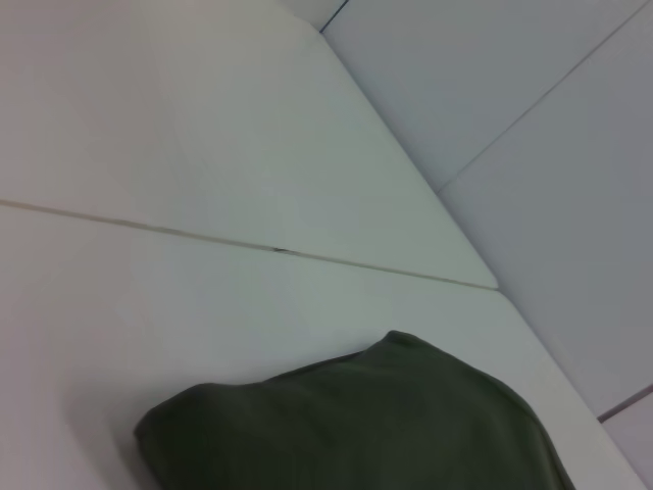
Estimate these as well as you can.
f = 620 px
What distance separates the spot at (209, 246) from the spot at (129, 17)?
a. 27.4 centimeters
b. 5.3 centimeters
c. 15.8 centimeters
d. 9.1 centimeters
a
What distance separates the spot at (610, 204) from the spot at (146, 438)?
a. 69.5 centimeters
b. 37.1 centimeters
a
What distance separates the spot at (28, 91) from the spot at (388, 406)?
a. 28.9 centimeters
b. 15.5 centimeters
a
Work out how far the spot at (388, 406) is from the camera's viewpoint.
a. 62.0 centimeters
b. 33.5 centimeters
b
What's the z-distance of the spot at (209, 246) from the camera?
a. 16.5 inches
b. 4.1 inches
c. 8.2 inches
a
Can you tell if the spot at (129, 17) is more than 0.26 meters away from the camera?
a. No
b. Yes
b
